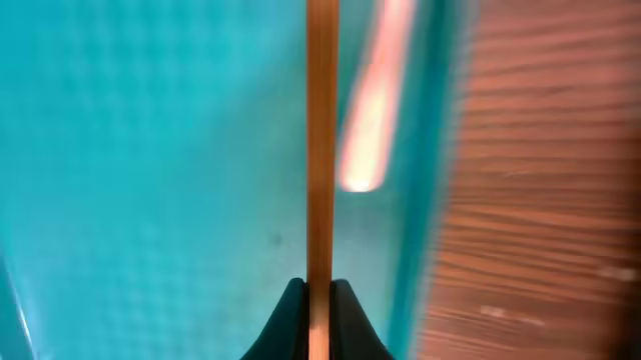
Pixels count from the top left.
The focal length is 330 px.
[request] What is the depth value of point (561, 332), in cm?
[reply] Approximately 20.0 cm.
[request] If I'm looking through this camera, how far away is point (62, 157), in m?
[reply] Approximately 0.207 m.
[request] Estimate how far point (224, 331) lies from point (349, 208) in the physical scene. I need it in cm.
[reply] Approximately 13.0 cm.
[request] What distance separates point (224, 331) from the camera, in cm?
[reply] Approximately 23.0 cm.
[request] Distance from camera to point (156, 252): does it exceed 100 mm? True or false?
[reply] True.
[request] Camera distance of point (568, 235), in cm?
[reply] Approximately 18.2 cm.
